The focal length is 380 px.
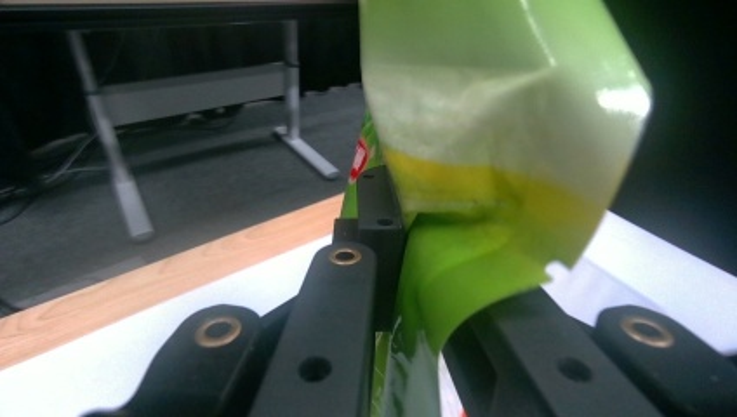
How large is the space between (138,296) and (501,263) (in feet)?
1.161

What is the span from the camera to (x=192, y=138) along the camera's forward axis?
1.857 m

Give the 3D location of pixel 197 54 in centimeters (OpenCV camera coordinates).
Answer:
(-70.4, -63.3, 154.0)

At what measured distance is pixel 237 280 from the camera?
34.0cm

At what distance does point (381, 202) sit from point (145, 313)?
289 millimetres

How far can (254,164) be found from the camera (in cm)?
173.0

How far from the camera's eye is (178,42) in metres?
1.523

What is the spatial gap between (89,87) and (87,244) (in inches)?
20.30

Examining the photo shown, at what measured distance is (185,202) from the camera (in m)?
1.456

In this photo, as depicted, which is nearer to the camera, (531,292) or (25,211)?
(531,292)

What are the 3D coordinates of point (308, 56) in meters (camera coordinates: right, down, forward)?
(-0.353, -0.893, 2.205)

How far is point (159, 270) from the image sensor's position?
360 millimetres

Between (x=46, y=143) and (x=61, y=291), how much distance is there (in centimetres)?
84.1

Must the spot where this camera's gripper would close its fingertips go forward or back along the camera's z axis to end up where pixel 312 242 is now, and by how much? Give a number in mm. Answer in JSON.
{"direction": "forward", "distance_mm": 279}

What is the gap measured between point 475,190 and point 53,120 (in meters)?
2.018

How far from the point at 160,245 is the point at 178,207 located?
0.211 metres

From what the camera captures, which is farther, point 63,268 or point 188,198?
point 188,198

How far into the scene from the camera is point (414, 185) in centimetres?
8.4

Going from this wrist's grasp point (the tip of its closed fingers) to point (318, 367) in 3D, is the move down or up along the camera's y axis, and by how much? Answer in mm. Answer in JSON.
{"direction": "down", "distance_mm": 20}

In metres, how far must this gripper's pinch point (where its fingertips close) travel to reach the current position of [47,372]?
0.295

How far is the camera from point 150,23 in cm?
80.3

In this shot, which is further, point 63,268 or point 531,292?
point 63,268

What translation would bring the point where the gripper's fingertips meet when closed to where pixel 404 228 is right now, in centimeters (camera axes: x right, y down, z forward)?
(-0.2, 0.3, -2.5)

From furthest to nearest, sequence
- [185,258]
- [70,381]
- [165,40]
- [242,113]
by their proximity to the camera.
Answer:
1. [242,113]
2. [165,40]
3. [185,258]
4. [70,381]

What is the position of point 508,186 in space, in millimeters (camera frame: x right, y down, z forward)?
(27, -4, 72)

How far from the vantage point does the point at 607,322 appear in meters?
0.060

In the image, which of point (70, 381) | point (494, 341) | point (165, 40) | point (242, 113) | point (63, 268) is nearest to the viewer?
point (494, 341)
